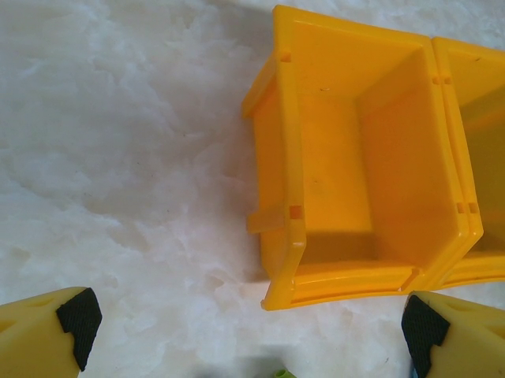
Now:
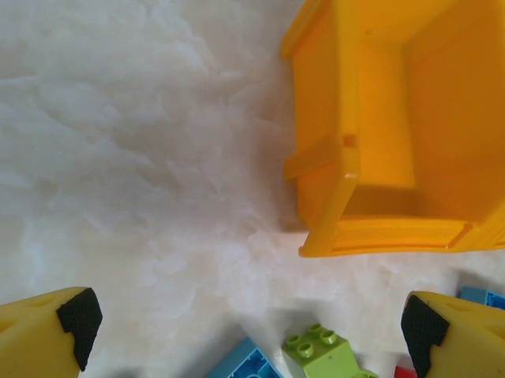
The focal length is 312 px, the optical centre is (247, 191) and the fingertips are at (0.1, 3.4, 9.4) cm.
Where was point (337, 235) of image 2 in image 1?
[293, 290]
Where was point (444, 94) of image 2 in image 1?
[392, 146]
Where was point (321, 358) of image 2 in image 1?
out of view
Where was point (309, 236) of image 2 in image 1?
[269, 291]
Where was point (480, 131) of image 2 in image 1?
[422, 185]
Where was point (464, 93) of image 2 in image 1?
[407, 148]
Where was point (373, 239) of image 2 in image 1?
[329, 289]
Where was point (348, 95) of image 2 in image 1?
[293, 170]
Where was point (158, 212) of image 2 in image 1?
[128, 271]
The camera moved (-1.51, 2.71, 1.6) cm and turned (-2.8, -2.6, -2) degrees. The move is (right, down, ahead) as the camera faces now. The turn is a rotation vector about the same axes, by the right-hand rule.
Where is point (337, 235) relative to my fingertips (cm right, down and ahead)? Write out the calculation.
Match in image 1: (293, 290)
Lens distortion: small
With the camera's turn undone = (293, 290) rotated by (2.8, 2.6, 2) degrees = (304, 276)
Parallax in y = 276 - 235 = 41 px
Pixels from centre = 276 - 191 = 85 px
Depth = (focal length · move down - pixels from centre · move ahead) / parallax = (312 · 2.71 - 85 · 1.6) / 41 = (845.52 - 136) / 41 = 709.52 / 41 = 17.3 cm
Right of the camera = (x - centre x) · depth / focal length = (337 - 247) · 17.3 / 312 = 5.0 cm
Down from the camera = (y - centre y) · depth / focal length = (235 - 191) · 17.3 / 312 = 2.4 cm
From the fingertips = (right, down, depth) - fingertips = (5.0, 2.4, 17.3) - (0.1, 3.4, 9.4) = (4.9, -1.0, 7.9) cm
Between the fingers? no
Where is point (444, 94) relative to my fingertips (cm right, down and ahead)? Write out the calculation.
Match in image 1: (392, 146)
Lens distortion: small
With the camera's turn undone = (392, 146) rotated by (2.8, 2.6, 2) degrees = (413, 135)
Parallax in y = 135 - 94 = 41 px
Pixels from centre = 135 - 191 = -56 px
Depth = (focal length · move down - pixels from centre · move ahead) / parallax = (312 · 2.71 - (-56) · 1.6) / 41 = (845.52 - (-89.6)) / 41 = 935.12 / 41 = 22.8 cm
Right of the camera ≈ 14.7 cm
Down from the camera ≈ -7.3 cm
From the fingertips = (right, down, depth) - fingertips = (14.7, -7.3, 22.8) - (0.1, 3.4, 9.4) = (14.6, -10.7, 13.4) cm
Between the fingers? no
